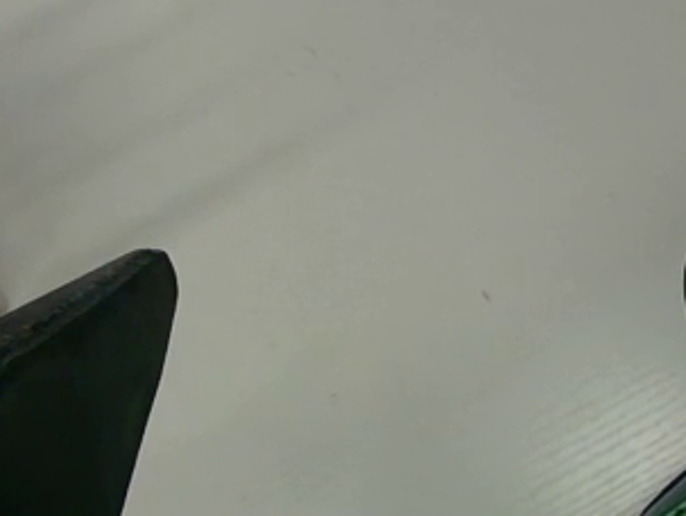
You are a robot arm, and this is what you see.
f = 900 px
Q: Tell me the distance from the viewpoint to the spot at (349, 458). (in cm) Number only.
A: 45
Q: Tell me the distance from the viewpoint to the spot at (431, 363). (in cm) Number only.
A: 45
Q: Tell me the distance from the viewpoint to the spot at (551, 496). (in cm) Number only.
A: 41
